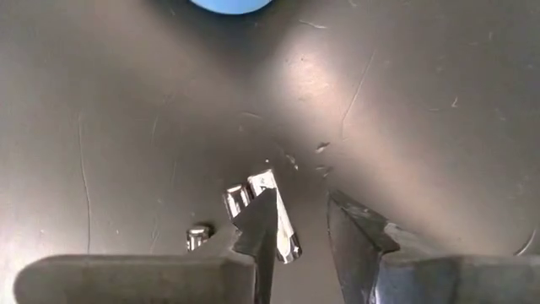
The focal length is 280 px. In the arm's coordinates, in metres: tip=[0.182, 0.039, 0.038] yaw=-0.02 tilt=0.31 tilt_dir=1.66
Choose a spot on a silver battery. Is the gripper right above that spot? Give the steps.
Silver battery: at (197, 233)
Spot straight below the gripper: (295, 183)
Offset right in the image ≈ -0.052 m
Offset up in the image ≈ -0.027 m
Image right, in the arm's axes = (cos(yaw), sin(yaw)) = (cos(-0.02), sin(-0.02)) = (1.000, -0.020)
Image up, in the arm's axes = (-sin(yaw), cos(yaw)) = (0.020, 1.000)
Move = offset right · image right + offset up · image up = -0.052 · (1.000, -0.020) + (-0.027) · (0.020, 1.000) = (-0.053, -0.026) m
Target = tip + move = (0.182, 0.039) + (-0.053, -0.026) = (0.129, 0.013) m
Length of the move = √((-0.053)² + (-0.026)²) = 0.059 m
Lined up (within 0.02 m)? 0.059 ≥ 0.02, so no
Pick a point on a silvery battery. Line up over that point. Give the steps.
Silvery battery: at (261, 181)
Spot straight below the gripper: (295, 183)
Offset right in the image ≈ -0.018 m
Offset up in the image ≈ 0.001 m
Image right, in the arm's axes = (cos(yaw), sin(yaw)) = (cos(-0.02), sin(-0.02)) = (1.000, -0.020)
Image up, in the arm's axes = (-sin(yaw), cos(yaw)) = (0.020, 1.000)
Move = offset right · image right + offset up · image up = -0.018 · (1.000, -0.020) + 0.001 · (0.020, 1.000) = (-0.018, 0.001) m
Target = tip + move = (0.182, 0.039) + (-0.018, 0.001) = (0.164, 0.040) m
Length of the move = √((-0.018)² + 0.001²) = 0.018 m
Already lined up (within 0.02 m)? 0.018 < 0.02, so yes
